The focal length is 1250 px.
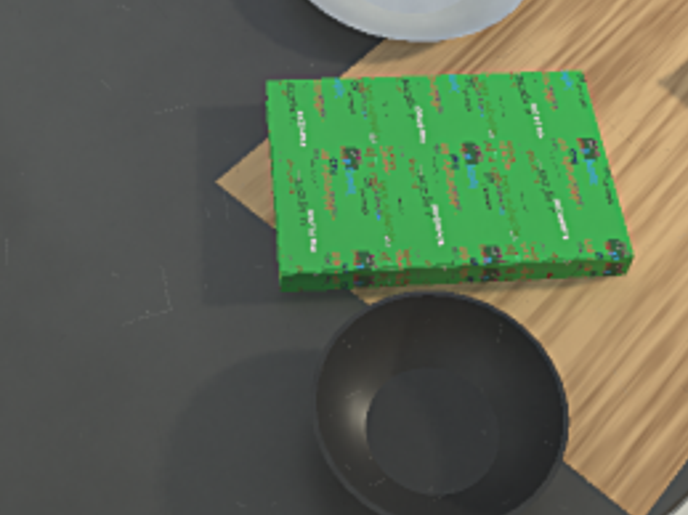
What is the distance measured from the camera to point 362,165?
0.747m

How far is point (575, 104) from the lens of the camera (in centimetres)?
78.3

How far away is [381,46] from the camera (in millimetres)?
825

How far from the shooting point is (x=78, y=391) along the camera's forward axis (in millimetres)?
683

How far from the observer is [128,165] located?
0.761 m

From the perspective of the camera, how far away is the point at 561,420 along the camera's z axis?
65.6 cm
